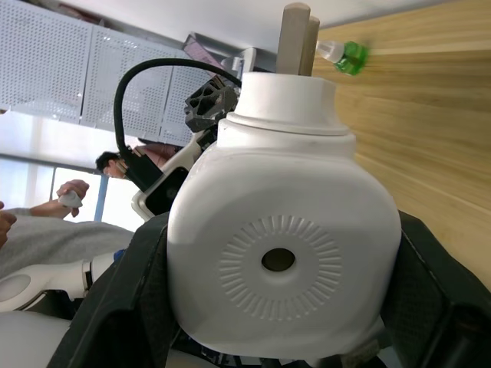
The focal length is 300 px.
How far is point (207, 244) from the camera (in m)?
0.069
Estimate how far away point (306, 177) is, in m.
0.065
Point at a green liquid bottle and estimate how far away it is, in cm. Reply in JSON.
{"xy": [348, 57], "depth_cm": 41.9}
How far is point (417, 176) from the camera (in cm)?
33.3
